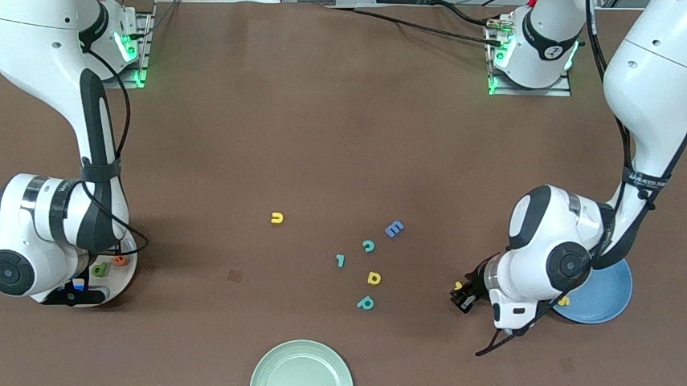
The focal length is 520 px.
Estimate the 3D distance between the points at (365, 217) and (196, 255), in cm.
37.7
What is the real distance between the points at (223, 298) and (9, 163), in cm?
60.0
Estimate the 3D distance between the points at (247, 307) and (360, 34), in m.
0.735
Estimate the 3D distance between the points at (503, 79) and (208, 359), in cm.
95.6
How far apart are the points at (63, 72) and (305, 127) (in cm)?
63.2
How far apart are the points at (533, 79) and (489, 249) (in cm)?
44.0
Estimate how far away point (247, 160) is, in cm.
119.8
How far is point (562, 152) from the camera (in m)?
1.201
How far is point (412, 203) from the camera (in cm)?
116.5
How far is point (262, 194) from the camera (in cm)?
117.2
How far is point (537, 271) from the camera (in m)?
0.740
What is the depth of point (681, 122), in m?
0.680
